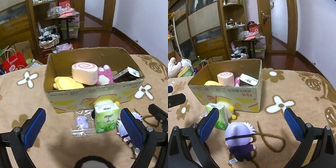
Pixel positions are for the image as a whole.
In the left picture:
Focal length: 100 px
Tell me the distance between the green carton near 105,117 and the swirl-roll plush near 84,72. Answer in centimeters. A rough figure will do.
14 cm.

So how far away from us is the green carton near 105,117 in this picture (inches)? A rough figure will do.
8 in.

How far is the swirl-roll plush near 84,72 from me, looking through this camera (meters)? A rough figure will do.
0.27 m.

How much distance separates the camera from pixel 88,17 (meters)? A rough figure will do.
1.60 m.

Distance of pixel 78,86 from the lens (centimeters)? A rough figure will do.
28 cm.

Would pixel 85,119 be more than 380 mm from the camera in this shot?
No.

